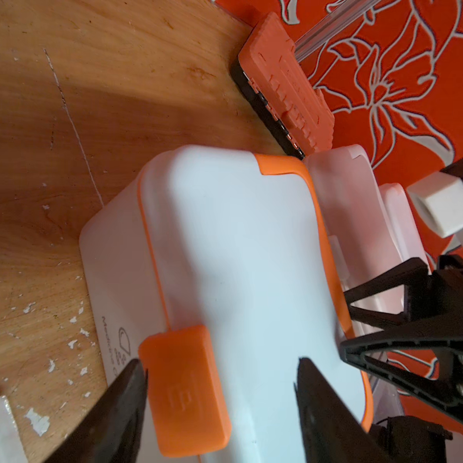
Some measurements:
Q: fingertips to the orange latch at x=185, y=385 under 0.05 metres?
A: yes
